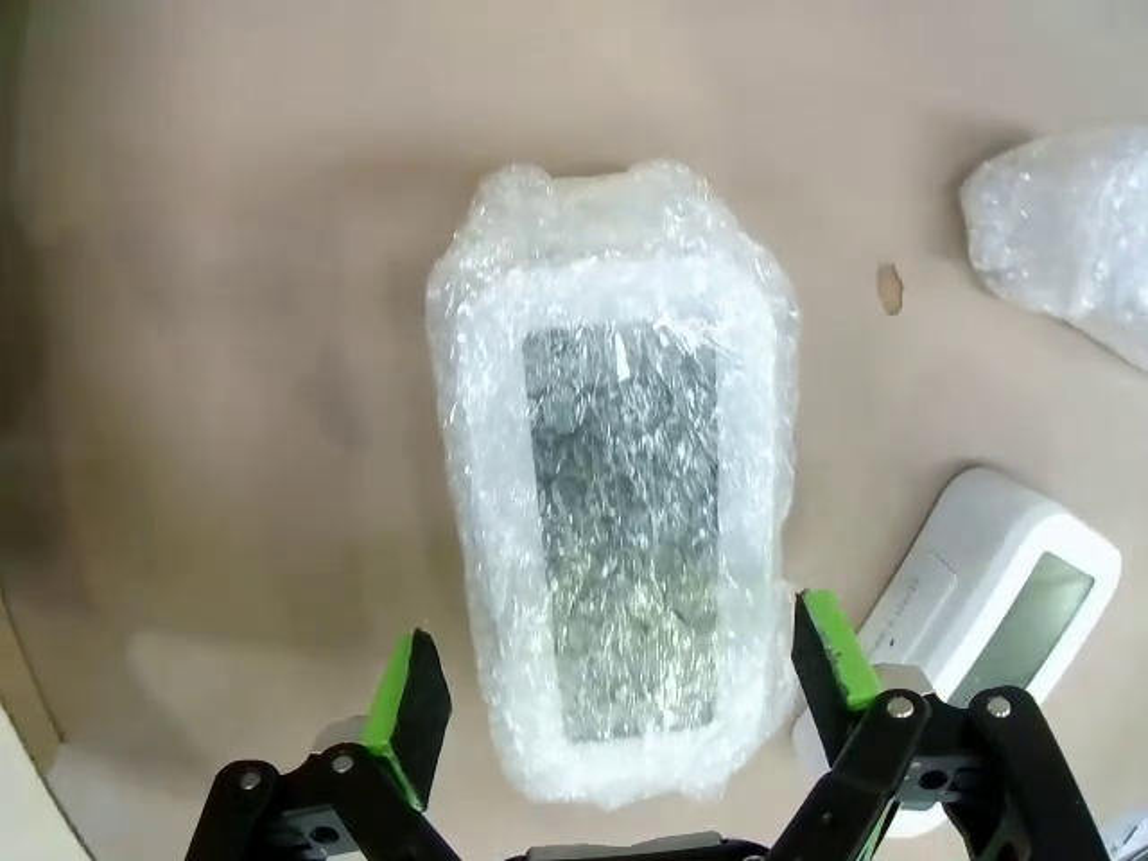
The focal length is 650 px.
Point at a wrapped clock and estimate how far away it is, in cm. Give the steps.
Position in the image: (610, 487)
Endpoints: (453, 490), (790, 481)
Apparent size = √((790 − 453)² + (490 − 481)²) = 337 px
Physical size ≈ 8.3 cm
Distance = focal length × physical size / apparent size = 650 × 8.3 / 337 = 16.0 cm
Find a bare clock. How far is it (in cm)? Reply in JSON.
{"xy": [996, 612], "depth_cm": 18.1}
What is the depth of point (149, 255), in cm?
17.2
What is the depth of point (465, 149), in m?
0.17
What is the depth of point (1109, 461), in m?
0.21
